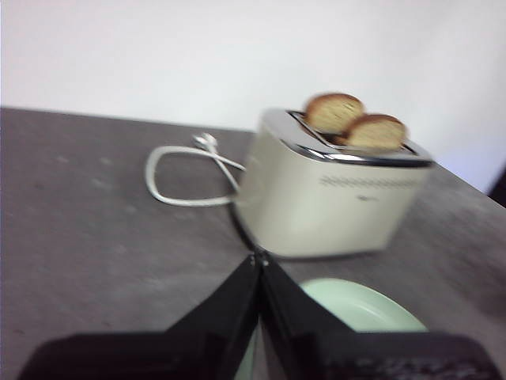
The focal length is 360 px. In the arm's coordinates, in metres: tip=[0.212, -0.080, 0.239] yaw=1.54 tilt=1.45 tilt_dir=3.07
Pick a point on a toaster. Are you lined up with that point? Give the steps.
Toaster: pixel (332, 198)
Spot straight below the gripper: below the image
Error right in the image ≈ 0.125 m
Error up in the image ≈ 0.288 m
Image right, in the arm's axes = (cos(yaw), sin(yaw)) = (cos(1.54), sin(1.54)) = (0.031, 1.000)
Image up, in the arm's axes = (-sin(yaw), cos(yaw)) = (-1.000, 0.031)
Move = error right · image right + error up · image up = 0.125 · (0.031, 1.000) + 0.288 · (-1.000, 0.031) = (-0.284, 0.134) m
Goal = tip + move = (0.212, -0.080) + (-0.284, 0.134) = (-0.072, 0.054) m
Distance to move = √((-0.284)² + 0.134²) = 0.314 m
Lined up (within 0.02 m)? 0.314 ≥ 0.02, so no
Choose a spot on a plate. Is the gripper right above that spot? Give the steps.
Plate: pixel (367, 307)
Spot straight below the gripper: below the image
Error right in the image ≈ 0.204 m
Error up in the image ≈ 0.233 m
Image right, in the arm's axes = (cos(yaw), sin(yaw)) = (cos(1.54), sin(1.54)) = (0.031, 1.000)
Image up, in the arm's axes = (-sin(yaw), cos(yaw)) = (-1.000, 0.031)
Move = error right · image right + error up · image up = 0.204 · (0.031, 1.000) + 0.233 · (-1.000, 0.031) = (-0.227, 0.211) m
Goal = tip + move = (0.212, -0.080) + (-0.227, 0.211) = (-0.015, 0.131) m
Distance to move = √((-0.227)² + 0.211²) = 0.310 m
Lined up (within 0.02 m)? 0.310 ≥ 0.02, so no
